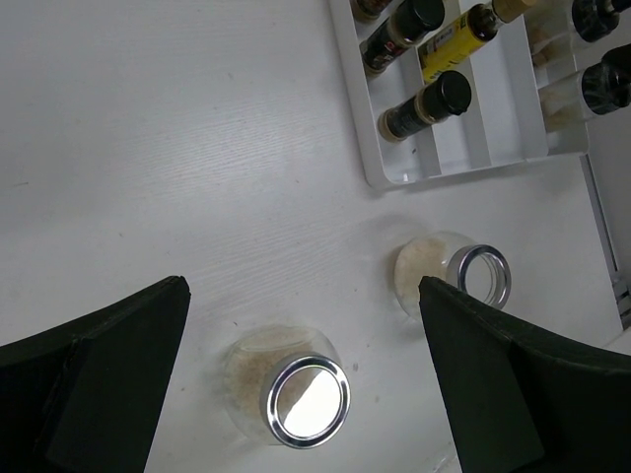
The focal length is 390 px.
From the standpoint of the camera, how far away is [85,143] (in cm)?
32.2

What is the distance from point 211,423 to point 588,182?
0.651 meters

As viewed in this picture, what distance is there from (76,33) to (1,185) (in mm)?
142

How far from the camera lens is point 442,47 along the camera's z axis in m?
0.403

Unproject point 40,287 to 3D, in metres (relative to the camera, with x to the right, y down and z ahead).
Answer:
(-0.221, 0.036, 0.305)

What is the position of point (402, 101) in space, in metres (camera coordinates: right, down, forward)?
(0.100, -0.167, 0.455)

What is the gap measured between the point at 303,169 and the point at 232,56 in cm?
13.0

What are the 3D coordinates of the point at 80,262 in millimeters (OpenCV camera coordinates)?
(-197, 17, 316)

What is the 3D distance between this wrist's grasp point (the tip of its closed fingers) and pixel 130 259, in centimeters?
24.0

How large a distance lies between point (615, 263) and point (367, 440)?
0.531 metres

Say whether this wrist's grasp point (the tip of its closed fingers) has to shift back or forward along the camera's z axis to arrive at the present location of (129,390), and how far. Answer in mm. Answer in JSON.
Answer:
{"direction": "back", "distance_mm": 45}

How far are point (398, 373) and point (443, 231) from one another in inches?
7.01

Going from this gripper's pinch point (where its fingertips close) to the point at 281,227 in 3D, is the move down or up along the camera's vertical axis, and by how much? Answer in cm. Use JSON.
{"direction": "up", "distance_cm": 3.1}

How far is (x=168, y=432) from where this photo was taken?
1.102 ft

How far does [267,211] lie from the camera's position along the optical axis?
0.384m

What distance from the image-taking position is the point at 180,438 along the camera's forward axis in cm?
34.0

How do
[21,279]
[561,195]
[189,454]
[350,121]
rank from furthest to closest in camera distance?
[561,195] → [350,121] → [189,454] → [21,279]

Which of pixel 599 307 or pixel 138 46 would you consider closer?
pixel 138 46

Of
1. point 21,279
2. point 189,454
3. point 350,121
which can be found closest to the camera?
point 21,279

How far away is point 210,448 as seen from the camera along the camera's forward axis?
35.0 centimetres

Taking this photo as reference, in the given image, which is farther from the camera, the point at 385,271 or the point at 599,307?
the point at 599,307

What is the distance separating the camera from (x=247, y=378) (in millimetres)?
315

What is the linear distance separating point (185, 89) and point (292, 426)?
30.6 centimetres

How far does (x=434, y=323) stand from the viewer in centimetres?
13.2

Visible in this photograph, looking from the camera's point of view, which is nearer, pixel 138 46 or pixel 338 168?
pixel 138 46

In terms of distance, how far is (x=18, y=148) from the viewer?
30.3cm

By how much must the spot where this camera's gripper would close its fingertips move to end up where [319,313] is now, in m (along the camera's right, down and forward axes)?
(0.007, 0.058, 0.251)
